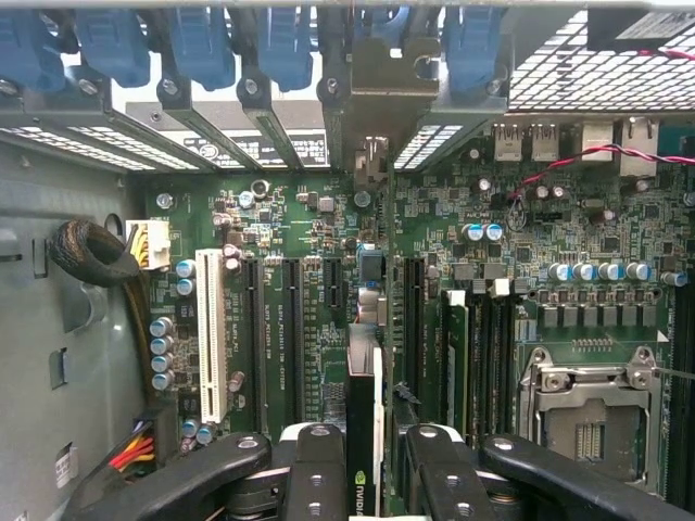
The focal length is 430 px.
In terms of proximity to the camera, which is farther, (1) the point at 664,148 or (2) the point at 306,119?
(1) the point at 664,148

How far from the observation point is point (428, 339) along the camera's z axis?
223mm

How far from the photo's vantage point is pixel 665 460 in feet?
0.755

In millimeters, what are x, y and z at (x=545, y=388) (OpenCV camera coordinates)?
(104, 64, 222)

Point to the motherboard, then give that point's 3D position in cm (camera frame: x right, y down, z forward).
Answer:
(314, 233), at (-1.6, -1.6, 21.9)

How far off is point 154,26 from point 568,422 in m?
0.248

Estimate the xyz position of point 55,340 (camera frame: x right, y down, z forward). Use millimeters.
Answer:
(-111, 28, 161)

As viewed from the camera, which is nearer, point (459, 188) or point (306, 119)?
point (306, 119)

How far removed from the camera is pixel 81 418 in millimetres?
176

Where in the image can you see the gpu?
(362,477)

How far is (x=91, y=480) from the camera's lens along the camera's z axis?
169 millimetres

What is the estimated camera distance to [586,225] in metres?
0.220

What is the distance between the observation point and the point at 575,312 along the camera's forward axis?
21.9 centimetres

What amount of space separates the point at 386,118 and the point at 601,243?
16.2 cm

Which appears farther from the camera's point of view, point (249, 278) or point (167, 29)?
point (249, 278)

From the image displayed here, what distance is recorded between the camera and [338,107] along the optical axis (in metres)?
0.110

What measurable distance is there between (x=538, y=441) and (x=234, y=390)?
0.162m

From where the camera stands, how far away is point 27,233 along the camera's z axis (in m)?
0.146

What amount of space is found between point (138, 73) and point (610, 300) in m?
0.233
